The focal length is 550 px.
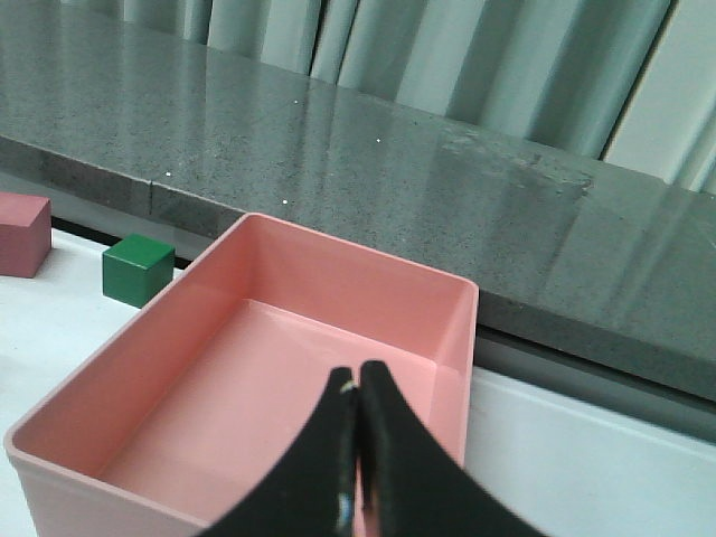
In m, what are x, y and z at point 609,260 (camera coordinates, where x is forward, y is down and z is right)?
(0.642, 0.004, 0.288)

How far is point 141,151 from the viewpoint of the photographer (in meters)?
0.610

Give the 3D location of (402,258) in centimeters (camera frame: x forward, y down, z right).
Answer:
(52.0, 0.2, 3.8)

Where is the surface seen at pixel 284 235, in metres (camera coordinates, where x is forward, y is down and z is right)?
(0.531, -0.021, -0.075)

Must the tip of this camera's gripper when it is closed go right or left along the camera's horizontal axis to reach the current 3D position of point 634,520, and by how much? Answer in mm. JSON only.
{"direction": "right", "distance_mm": 218}

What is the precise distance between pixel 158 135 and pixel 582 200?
0.587 meters

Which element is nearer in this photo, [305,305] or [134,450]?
[134,450]

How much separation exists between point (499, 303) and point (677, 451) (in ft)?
0.714

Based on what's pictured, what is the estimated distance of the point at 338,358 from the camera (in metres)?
0.524

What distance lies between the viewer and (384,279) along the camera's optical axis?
1.729 feet

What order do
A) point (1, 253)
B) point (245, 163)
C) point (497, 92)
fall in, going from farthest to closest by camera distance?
point (497, 92), point (245, 163), point (1, 253)

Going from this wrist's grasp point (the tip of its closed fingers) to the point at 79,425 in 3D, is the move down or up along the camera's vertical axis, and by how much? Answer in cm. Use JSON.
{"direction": "down", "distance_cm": 7.2}

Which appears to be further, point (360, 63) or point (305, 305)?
point (360, 63)

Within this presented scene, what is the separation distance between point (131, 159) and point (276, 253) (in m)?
0.196

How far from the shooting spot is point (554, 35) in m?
0.911

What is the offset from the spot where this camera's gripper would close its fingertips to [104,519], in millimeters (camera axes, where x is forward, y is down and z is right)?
(169, 104, -134)

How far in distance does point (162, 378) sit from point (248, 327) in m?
0.116

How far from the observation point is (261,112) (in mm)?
817

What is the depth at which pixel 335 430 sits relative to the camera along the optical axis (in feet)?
0.283

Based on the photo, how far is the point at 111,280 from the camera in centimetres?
52.8

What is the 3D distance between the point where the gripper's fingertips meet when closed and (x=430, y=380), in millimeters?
424

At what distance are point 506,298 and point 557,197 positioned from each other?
338 millimetres

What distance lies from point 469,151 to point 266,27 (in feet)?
1.459

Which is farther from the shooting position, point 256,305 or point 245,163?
point 245,163

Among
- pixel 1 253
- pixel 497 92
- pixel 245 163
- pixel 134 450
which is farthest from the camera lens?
pixel 497 92

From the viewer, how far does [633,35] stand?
2.910ft

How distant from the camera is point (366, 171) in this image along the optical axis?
2.364ft
